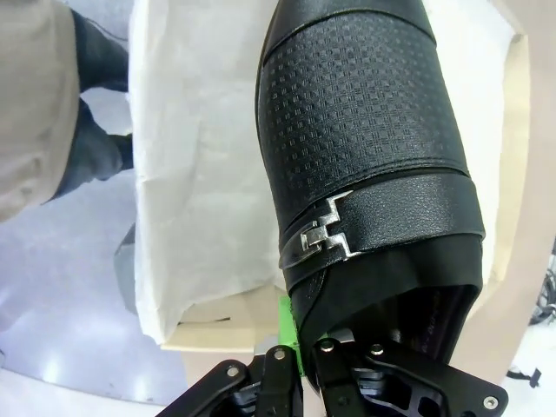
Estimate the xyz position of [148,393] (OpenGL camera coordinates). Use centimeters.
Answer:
(-77.2, -104.8, -152.8)

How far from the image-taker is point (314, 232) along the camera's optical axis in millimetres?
108

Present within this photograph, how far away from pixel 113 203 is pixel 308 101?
1309mm

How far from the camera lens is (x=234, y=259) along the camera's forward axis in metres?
0.32

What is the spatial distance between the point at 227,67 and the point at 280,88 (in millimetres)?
183

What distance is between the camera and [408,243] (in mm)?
92

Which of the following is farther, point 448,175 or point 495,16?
point 495,16

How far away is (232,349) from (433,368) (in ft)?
0.61

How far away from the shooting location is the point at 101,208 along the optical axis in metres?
1.21

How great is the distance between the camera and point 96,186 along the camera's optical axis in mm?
1182

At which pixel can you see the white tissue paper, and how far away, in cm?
(205, 157), 28.4 cm

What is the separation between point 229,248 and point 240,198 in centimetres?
5.2

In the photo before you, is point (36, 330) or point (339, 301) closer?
point (339, 301)

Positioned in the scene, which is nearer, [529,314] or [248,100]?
[248,100]

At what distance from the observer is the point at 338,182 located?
0.10 m

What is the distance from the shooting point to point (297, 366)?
106 millimetres

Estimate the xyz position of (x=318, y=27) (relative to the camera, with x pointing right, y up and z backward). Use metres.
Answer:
(0.015, 0.075, -0.111)

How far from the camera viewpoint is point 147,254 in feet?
0.70
